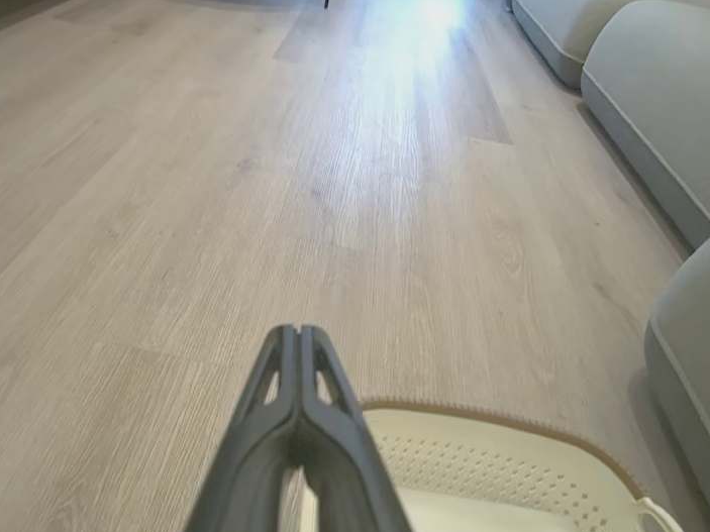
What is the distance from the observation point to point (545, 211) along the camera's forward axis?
3.711 ft

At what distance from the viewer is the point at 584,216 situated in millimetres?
1148

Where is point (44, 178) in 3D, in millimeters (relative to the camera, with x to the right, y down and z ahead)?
(-590, -169, 884)

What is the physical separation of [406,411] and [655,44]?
131.1 cm

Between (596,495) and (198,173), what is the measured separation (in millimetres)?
859

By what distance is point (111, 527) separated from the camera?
0.46m

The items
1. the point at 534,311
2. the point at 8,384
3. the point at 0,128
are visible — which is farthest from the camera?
the point at 0,128

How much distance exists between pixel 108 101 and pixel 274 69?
21.13 inches

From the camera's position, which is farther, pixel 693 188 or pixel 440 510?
pixel 693 188

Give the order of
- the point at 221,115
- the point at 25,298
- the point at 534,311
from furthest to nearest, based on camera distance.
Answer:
1. the point at 221,115
2. the point at 534,311
3. the point at 25,298

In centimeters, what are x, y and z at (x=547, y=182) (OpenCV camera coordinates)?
(46.4, -20.4, 124.5)

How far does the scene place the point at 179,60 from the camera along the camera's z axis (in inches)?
56.49

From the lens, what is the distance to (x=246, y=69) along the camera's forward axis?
147.7cm

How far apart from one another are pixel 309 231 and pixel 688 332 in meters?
0.58

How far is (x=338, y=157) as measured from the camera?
3.766 ft

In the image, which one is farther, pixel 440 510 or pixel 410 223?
pixel 410 223

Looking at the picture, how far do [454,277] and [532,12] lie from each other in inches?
72.79

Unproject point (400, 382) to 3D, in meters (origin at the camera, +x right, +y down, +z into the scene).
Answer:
(0.060, 0.160, 0.681)

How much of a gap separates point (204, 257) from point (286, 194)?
0.26 metres

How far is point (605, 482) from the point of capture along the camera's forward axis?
0.47 meters

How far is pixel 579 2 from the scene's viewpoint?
1775mm

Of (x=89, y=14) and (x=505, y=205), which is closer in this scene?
(x=505, y=205)

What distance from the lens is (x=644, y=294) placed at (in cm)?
95.3
